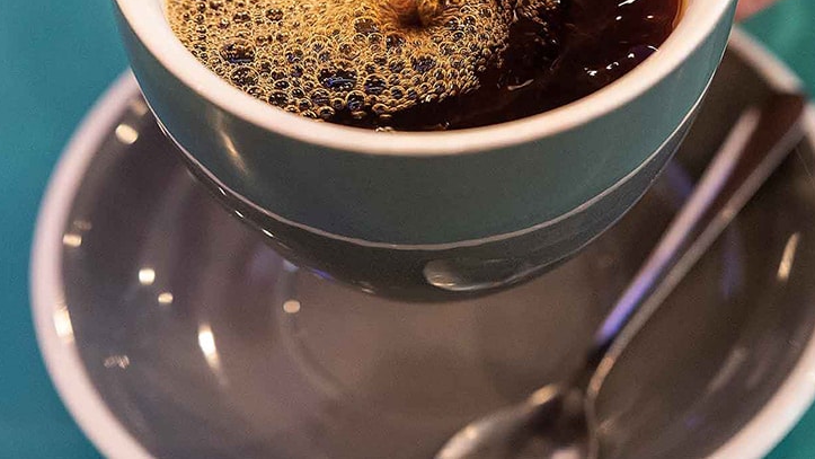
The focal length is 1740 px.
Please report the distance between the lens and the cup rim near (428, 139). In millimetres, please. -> 225 millimetres.
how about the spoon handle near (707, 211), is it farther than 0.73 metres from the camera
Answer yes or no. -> No.
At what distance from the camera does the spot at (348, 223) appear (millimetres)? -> 239 millimetres.
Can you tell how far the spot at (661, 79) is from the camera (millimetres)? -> 230 millimetres.
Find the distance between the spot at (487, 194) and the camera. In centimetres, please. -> 23.2 centimetres.
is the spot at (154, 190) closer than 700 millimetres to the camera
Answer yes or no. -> Yes.
